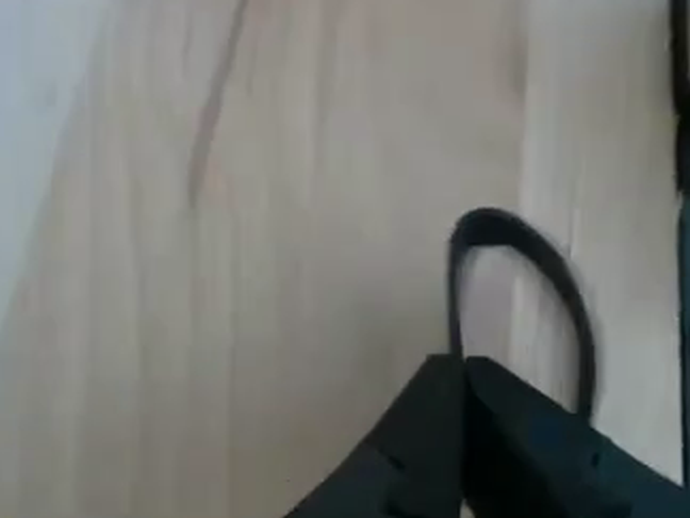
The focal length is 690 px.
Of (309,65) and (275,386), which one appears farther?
(309,65)

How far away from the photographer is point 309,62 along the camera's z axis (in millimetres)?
147

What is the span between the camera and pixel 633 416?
5.66 inches

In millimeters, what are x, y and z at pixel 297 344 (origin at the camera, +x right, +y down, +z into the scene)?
(-9, 16, 129)

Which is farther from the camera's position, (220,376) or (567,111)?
(567,111)

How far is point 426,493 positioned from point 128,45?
109 mm

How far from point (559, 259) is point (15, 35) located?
0.385ft

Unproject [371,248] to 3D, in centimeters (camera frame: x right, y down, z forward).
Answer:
(0.6, -0.2, 13.9)

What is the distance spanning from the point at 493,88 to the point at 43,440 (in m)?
0.116

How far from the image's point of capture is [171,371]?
12.2 centimetres

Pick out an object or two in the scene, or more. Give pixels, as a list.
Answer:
- thin black rubber band (531, 284)

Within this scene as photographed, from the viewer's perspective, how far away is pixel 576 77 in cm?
16.7

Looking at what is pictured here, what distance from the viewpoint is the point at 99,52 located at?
0.135 meters

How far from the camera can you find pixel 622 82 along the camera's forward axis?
171 mm

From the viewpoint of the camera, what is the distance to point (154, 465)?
0.117 metres

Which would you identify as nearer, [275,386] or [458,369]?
[458,369]

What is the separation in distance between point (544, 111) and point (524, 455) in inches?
4.33

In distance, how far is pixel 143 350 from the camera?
0.122 metres
